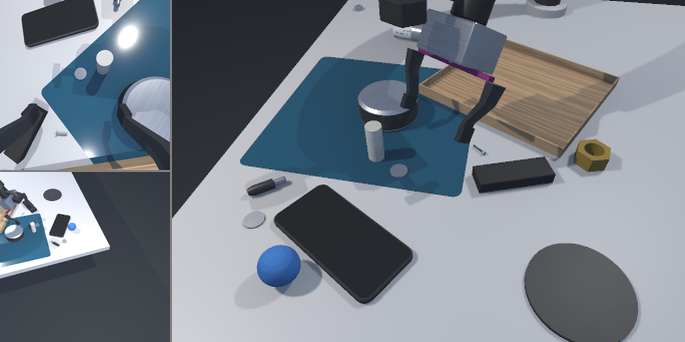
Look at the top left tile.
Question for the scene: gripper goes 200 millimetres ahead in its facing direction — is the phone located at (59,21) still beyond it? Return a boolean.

False

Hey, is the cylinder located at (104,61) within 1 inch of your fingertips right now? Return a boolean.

False

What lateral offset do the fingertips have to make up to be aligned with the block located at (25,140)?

Roughly 9.0 centimetres to the left for the block located at (25,140).

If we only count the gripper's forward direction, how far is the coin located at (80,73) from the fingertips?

6.6 centimetres along the approach axis.

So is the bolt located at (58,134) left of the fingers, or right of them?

Hmm, left.

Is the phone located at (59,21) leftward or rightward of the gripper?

Easy: left.

